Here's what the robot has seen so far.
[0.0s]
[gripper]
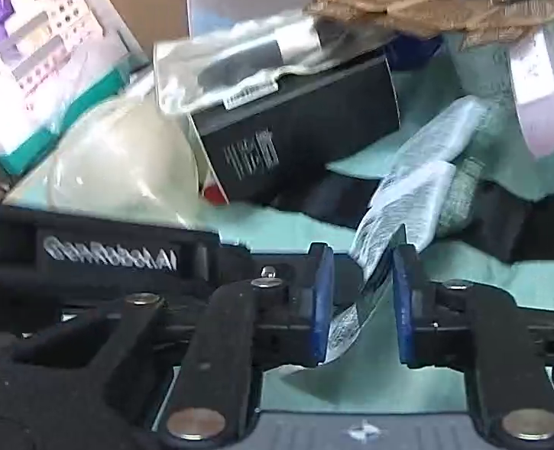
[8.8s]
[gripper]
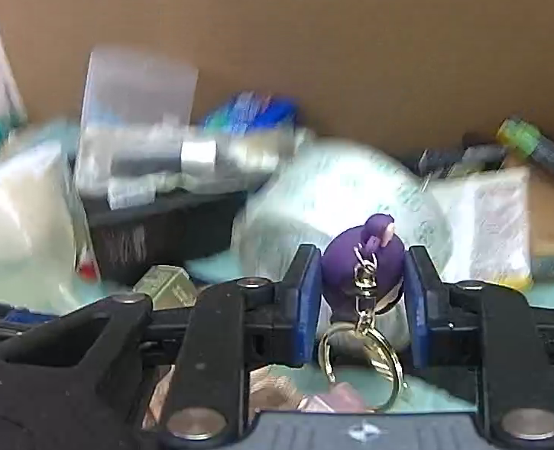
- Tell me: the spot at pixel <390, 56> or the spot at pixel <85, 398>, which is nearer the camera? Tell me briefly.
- I'd say the spot at pixel <85, 398>.
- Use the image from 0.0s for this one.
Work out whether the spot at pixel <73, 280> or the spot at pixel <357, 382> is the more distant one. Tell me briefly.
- The farther one is the spot at pixel <357, 382>.
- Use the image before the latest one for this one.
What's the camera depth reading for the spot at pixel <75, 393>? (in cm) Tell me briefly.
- Around 6.7 cm.
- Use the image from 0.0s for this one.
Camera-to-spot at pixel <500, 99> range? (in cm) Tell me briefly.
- 24.7 cm or so.
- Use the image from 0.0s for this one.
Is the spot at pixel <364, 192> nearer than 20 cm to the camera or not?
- no
